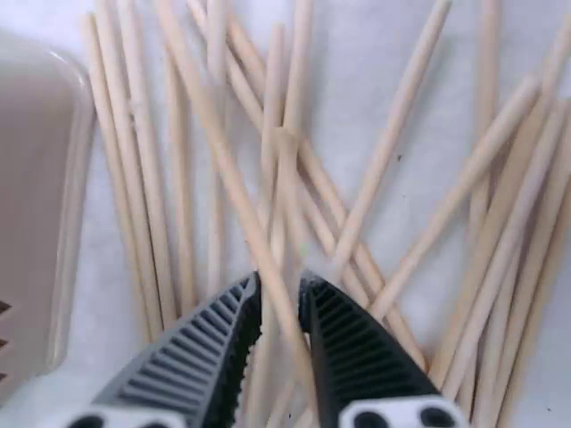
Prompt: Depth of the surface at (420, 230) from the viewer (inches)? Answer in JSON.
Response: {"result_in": 5.6}

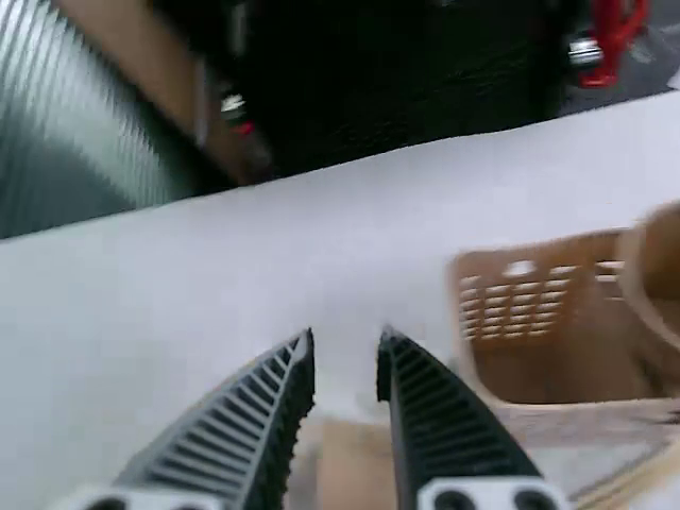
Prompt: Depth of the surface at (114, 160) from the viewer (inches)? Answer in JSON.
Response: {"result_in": 40.5}

